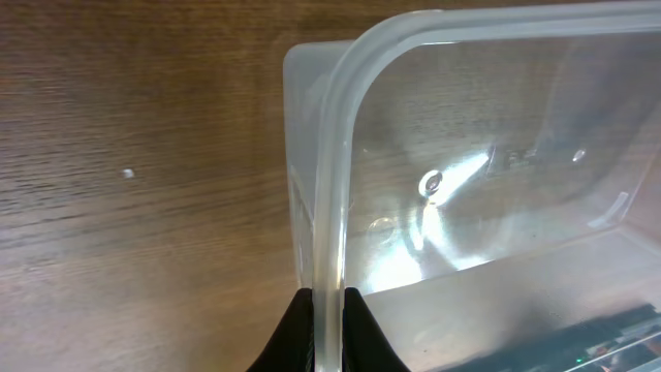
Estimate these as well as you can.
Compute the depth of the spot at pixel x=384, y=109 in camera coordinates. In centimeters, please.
about 18.4 cm
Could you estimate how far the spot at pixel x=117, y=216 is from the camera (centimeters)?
about 17.1 cm
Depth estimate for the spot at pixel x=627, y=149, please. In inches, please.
about 11.1 in
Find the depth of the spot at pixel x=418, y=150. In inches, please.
about 8.2 in
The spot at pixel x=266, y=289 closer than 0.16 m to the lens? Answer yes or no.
no
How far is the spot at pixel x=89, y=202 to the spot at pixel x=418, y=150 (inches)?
about 7.1 in
